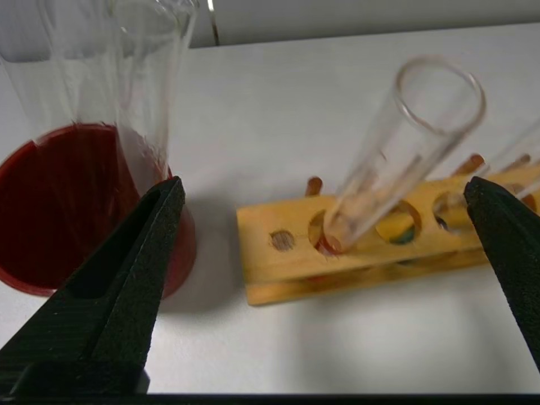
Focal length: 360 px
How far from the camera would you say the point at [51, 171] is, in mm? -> 189mm
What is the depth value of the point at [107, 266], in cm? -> 8.6cm
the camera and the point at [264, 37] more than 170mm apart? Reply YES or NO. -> YES
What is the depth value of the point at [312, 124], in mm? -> 290mm
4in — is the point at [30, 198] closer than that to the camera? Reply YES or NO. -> NO
